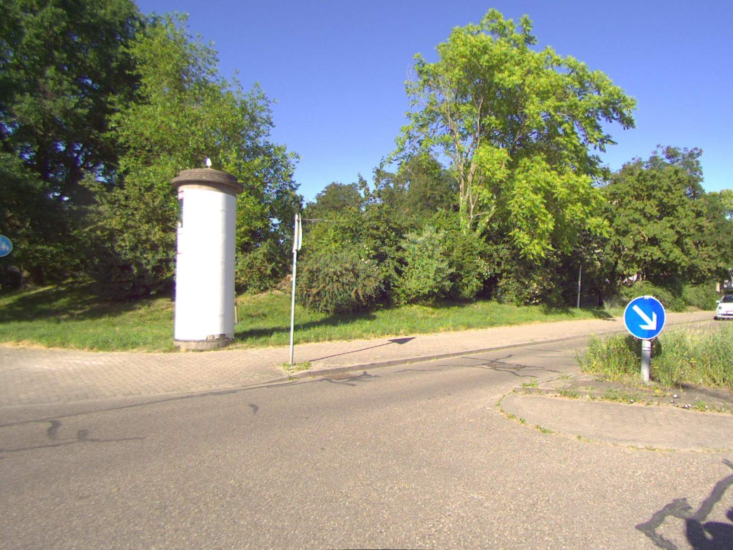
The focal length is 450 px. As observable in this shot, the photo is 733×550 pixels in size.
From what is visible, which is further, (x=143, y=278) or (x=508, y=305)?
(x=508, y=305)

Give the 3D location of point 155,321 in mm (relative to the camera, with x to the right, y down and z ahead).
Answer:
(-7449, 1578, 16188)

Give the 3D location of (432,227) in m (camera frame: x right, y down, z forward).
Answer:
(2.85, -1.96, 19.43)

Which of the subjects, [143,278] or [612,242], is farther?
[612,242]

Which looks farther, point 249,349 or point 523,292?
point 523,292

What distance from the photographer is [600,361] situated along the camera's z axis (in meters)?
7.35

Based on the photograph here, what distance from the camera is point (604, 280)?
127ft

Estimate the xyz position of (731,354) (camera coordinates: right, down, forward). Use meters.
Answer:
(5.32, 1.11, 6.39)

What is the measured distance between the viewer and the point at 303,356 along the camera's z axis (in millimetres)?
9480

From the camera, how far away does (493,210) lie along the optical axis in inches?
847

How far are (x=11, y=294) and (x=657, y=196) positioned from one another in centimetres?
3784

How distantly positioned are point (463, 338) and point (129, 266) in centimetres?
1482

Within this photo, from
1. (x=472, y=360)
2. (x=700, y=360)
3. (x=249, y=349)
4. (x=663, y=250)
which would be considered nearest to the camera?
(x=700, y=360)

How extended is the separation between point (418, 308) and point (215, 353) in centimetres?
1044

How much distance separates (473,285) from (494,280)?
2999 mm

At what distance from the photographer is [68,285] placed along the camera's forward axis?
2359cm

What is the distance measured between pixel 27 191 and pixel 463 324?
702 inches

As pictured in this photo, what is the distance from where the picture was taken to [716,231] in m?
33.4

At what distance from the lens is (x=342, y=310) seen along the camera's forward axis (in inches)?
681

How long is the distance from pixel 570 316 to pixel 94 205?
24.7 m

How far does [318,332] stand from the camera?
12.3 metres

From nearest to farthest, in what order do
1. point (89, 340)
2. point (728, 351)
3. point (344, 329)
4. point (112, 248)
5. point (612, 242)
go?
point (728, 351), point (89, 340), point (344, 329), point (112, 248), point (612, 242)

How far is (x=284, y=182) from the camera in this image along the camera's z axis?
2383 cm
